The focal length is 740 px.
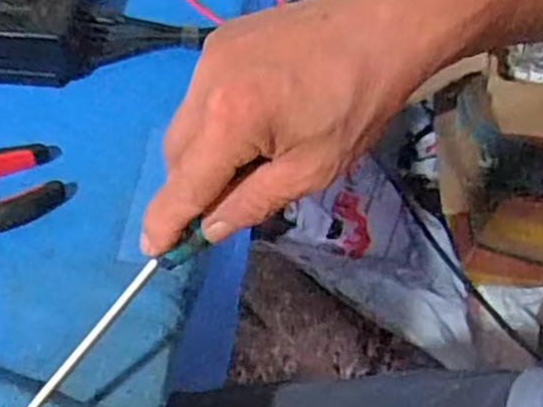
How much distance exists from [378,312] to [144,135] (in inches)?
23.54

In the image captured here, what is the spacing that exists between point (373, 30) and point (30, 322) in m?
0.26

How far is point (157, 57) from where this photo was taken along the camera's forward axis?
1.830 feet

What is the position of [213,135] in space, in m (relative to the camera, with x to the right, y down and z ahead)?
(-0.023, -0.026, 0.291)

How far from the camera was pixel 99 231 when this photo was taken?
47.2 centimetres

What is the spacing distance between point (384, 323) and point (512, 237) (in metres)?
0.21

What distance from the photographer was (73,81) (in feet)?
1.80

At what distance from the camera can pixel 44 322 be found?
0.42m

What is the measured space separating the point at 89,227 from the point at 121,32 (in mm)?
161

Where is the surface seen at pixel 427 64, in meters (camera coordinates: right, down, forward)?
(0.063, -0.056, 0.306)

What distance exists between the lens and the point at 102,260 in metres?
0.46

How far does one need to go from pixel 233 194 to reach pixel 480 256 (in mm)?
844

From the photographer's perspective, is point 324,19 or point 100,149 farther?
point 100,149

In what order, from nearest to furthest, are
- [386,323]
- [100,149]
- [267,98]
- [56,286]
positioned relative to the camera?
[267,98], [56,286], [100,149], [386,323]

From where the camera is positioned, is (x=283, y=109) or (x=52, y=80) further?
(x=52, y=80)

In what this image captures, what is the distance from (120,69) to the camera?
1.821ft

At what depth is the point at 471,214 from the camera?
1.02 meters

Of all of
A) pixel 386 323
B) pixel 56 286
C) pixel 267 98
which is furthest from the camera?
pixel 386 323

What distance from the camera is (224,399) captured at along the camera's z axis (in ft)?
1.83

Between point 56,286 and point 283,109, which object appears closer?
point 283,109

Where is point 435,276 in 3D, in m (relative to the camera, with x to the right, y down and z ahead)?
(0.256, 0.114, 1.173)

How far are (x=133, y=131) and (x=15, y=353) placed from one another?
0.18 m

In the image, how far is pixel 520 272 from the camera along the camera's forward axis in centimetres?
111.7
